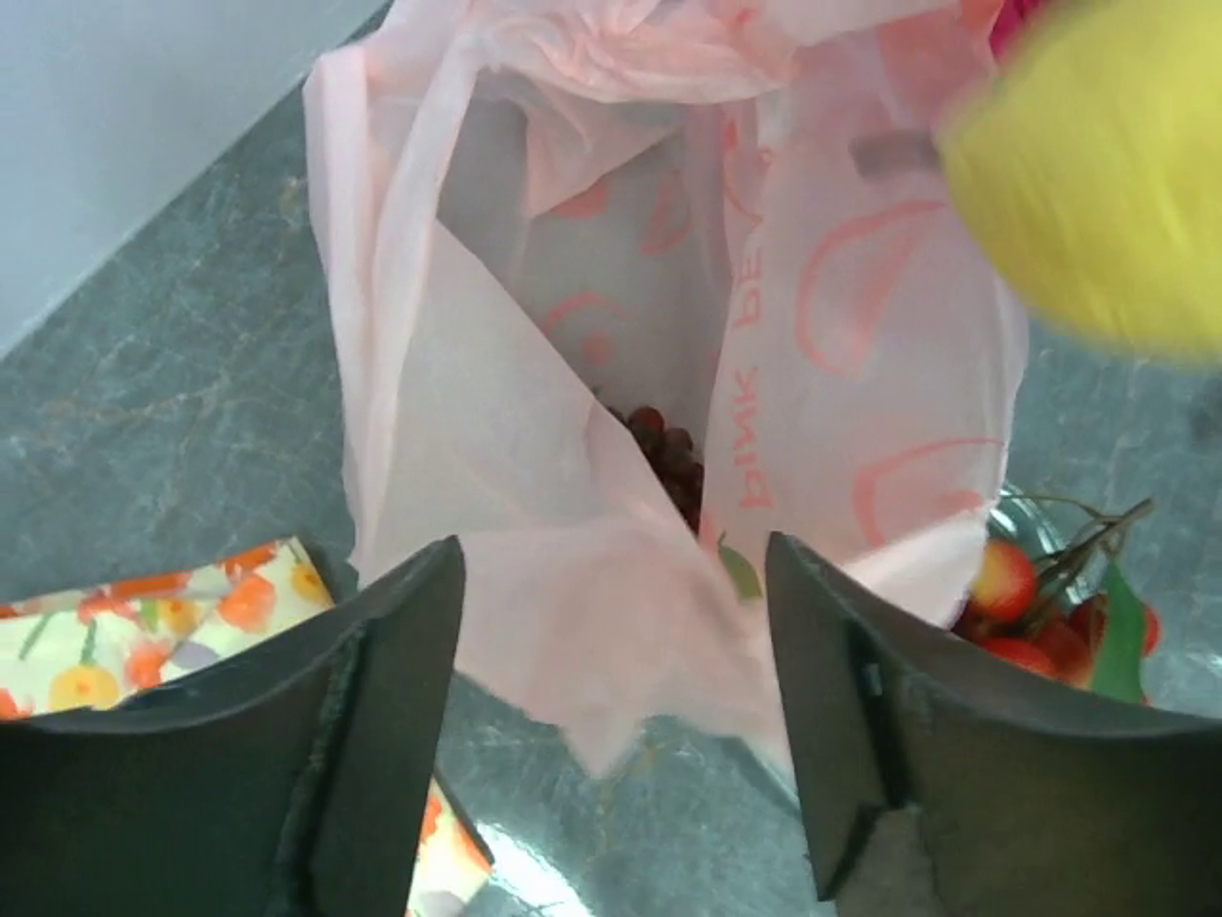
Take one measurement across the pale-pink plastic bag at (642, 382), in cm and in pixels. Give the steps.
Actual size ≈ 22.5 cm
Edge pixels: (344, 389), (1020, 374)
Size in the image = √((1020 - 344)² + (389 - 374)²) = 676 px
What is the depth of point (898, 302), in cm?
27.9
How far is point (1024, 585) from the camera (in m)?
0.352
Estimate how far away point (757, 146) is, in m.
0.331
